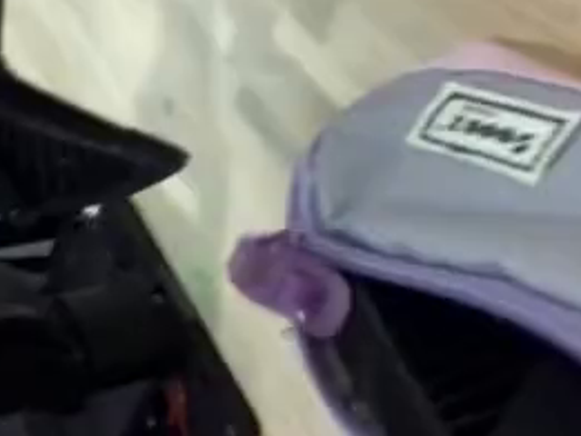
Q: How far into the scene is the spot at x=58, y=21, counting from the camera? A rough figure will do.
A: 58 cm
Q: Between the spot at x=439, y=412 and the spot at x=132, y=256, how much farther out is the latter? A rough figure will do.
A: 38 cm
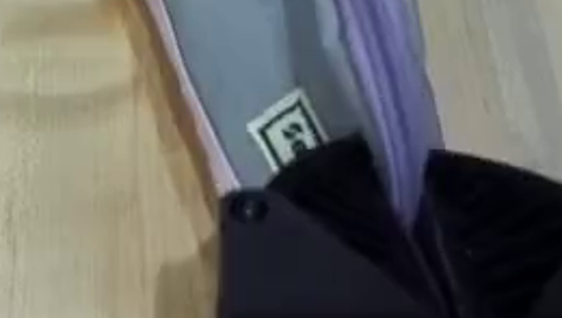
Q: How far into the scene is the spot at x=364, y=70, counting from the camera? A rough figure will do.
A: 19 cm
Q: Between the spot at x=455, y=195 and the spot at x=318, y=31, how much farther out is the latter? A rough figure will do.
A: 3 cm
